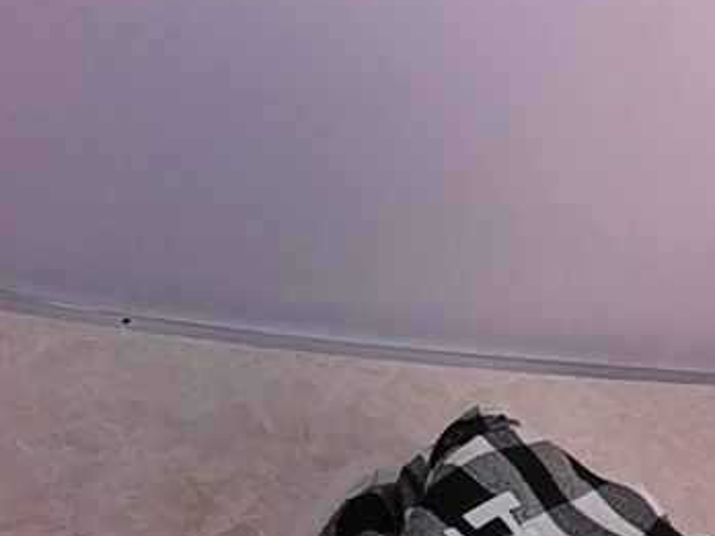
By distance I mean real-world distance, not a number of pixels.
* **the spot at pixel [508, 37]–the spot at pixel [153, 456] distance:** 39.2 centimeters
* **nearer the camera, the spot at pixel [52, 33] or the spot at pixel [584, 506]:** the spot at pixel [584, 506]
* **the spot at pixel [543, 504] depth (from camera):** 31.6 centimeters
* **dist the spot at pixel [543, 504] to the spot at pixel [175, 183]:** 35.7 centimeters
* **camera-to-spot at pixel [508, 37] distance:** 50.6 centimeters
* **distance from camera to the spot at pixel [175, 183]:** 53.5 centimeters
